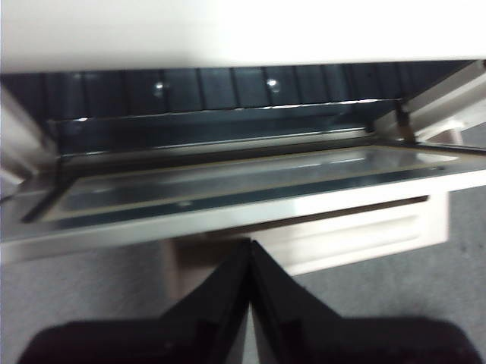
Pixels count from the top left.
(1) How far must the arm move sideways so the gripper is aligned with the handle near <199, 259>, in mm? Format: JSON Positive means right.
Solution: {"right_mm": -25}
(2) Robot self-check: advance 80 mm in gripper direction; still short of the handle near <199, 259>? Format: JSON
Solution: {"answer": false}
